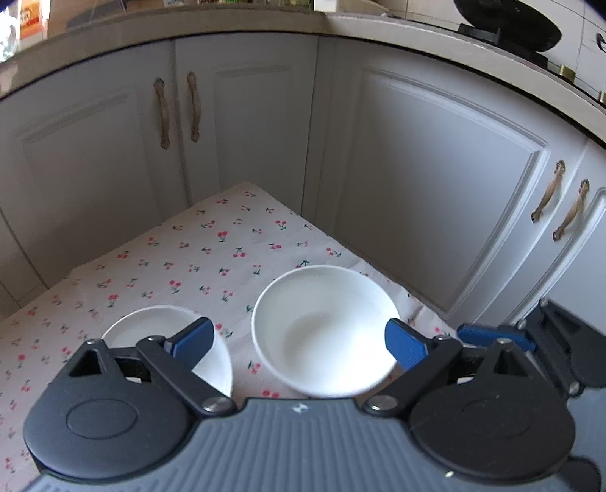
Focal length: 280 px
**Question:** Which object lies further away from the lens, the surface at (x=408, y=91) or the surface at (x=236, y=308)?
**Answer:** the surface at (x=408, y=91)

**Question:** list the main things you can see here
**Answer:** gripper, white dishes, patterned tablecloth, cupboards, counter, black pan

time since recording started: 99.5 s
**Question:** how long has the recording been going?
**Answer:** 99.5 s

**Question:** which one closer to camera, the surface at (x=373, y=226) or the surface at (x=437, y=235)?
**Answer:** the surface at (x=437, y=235)

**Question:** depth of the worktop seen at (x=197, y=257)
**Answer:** roughly 30.6cm

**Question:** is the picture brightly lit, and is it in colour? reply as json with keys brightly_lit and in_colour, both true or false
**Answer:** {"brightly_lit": false, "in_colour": true}

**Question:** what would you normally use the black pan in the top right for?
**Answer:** it's normally used for cooking or frying food on a stove.

